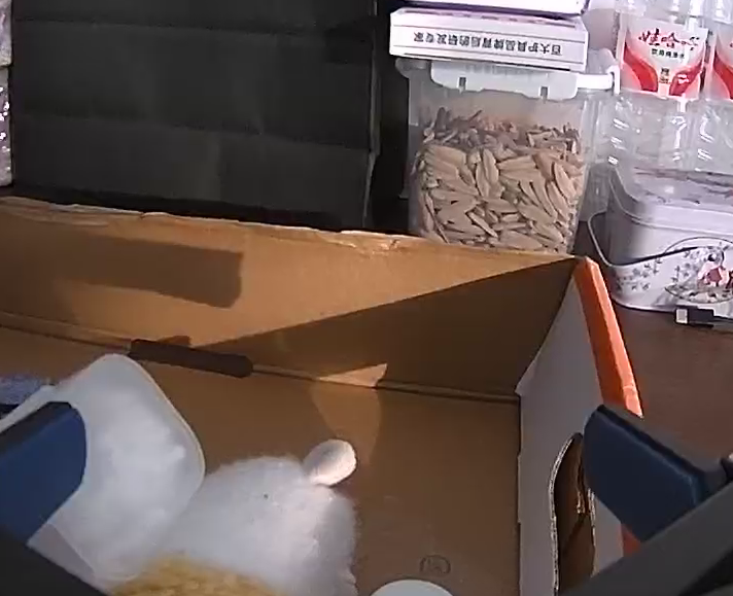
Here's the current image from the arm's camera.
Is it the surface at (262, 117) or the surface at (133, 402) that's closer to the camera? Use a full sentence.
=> Of the surface at (133, 402) and the surface at (262, 117), the one nearer the lens is the surface at (133, 402).
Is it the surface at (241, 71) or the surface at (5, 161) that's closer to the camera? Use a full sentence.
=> Of the surface at (5, 161) and the surface at (241, 71), the one nearer the lens is the surface at (241, 71).
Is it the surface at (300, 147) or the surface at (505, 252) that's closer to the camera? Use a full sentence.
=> Of the surface at (505, 252) and the surface at (300, 147), the one nearer the lens is the surface at (505, 252).
